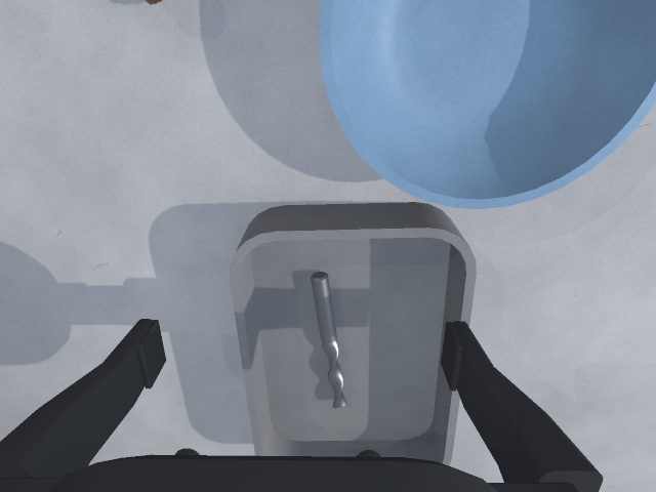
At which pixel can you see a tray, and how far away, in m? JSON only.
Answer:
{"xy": [372, 325], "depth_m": 0.169}

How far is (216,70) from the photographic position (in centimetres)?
13.3

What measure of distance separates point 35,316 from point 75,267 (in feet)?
0.10

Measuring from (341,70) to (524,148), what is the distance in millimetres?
61

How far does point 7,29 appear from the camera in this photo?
12.9cm

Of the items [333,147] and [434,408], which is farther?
[434,408]

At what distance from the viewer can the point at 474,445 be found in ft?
0.66

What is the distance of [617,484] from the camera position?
0.692 feet

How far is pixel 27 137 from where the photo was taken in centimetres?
14.2

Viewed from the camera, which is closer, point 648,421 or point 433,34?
point 433,34

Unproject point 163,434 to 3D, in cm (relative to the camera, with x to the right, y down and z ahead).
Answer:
(-7.7, 8.8, 20.0)

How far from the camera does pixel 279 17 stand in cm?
12.6

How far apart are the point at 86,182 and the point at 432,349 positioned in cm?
14.4

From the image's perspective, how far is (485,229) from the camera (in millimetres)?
154

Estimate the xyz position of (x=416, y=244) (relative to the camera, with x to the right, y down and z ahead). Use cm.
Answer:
(3.2, -0.1, 15.4)

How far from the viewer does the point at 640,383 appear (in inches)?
7.23

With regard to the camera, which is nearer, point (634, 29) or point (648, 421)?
point (634, 29)

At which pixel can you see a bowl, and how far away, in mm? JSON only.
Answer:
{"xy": [487, 90], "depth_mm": 130}

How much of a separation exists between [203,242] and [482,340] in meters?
0.12
